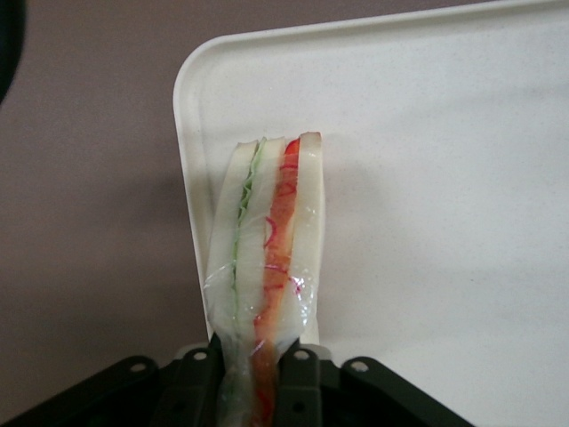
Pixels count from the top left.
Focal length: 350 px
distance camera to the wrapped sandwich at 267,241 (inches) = 5
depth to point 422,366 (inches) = 9
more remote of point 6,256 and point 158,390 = point 6,256
